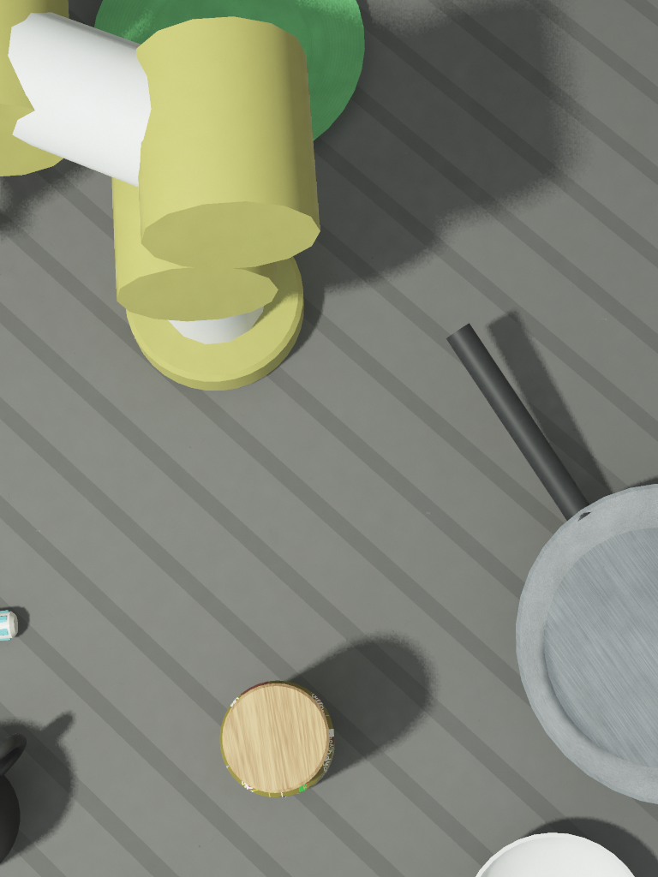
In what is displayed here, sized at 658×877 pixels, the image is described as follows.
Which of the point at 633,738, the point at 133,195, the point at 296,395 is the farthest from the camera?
the point at 296,395

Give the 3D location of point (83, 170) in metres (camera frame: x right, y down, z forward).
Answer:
(-0.207, -0.226, 1.208)

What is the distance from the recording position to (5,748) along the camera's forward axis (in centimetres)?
102.3

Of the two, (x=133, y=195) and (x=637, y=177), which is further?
(x=637, y=177)

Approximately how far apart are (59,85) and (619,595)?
57.0 centimetres

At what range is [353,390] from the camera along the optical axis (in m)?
1.161

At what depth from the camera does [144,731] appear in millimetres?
1098

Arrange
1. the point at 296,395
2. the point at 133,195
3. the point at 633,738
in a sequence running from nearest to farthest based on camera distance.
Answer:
the point at 133,195
the point at 633,738
the point at 296,395

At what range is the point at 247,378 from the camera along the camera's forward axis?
114.3 cm

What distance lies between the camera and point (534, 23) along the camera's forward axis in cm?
123.7

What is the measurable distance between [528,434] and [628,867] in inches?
13.09

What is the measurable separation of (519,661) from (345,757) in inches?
6.03

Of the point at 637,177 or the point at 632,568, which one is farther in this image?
the point at 637,177

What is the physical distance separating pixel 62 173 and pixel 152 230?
1.267 feet

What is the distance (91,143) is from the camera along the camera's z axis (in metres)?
0.880

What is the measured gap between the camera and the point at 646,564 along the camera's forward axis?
1.121m

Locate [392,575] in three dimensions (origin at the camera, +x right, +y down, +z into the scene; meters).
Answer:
(0.050, 0.107, 1.125)

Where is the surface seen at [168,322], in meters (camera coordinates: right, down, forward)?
(-0.128, -0.092, 1.139)

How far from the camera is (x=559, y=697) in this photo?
1098 millimetres

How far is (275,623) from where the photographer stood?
1117 mm

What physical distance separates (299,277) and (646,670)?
0.411m

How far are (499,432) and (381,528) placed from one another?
0.123 metres
